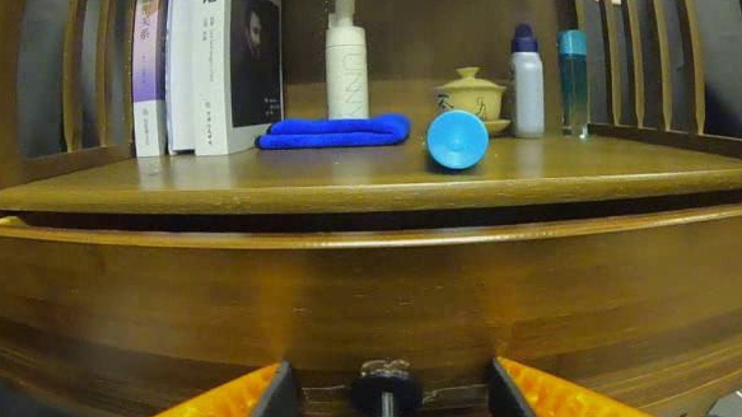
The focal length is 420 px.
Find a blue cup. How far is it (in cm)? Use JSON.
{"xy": [455, 140], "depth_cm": 21.2}
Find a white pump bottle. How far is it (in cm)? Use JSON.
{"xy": [348, 38], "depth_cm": 42.0}
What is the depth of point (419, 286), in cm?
13.3
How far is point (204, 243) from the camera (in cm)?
13.2
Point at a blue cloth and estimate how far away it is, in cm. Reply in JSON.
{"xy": [381, 131], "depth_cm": 38.2}
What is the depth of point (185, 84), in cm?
36.3
